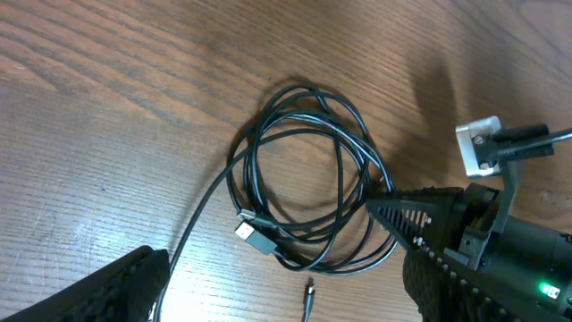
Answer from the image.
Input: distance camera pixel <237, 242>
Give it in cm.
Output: 26.7cm from the camera.
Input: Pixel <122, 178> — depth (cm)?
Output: Its depth is about 23.1cm.
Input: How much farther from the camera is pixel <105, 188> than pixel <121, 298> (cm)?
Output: Close to 15.4cm.
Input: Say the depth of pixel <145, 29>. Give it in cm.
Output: 22.3cm or so.
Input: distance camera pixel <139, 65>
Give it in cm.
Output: I'd say 22.5cm.
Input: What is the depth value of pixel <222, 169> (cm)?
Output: It's roughly 25.5cm from the lens.
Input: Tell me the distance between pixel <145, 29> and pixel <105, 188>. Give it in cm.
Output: Close to 12.8cm.
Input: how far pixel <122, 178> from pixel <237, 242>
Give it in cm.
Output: Straight line: 11.1cm.
